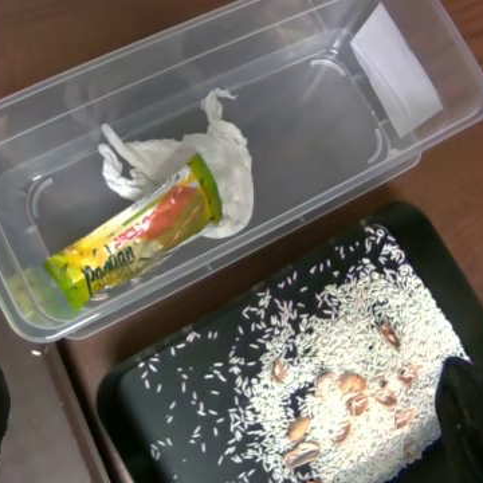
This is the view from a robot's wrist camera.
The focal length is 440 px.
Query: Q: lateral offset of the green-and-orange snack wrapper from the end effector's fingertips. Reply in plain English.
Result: Something like 61 millimeters to the left.
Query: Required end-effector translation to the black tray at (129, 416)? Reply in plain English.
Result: 62 millimeters to the left, 176 millimeters down and 161 millimeters forward to get there.
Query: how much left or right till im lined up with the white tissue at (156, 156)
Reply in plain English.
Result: I'd say 43 millimeters to the left.
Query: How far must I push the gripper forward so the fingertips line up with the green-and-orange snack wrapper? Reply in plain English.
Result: Close to 207 millimeters.
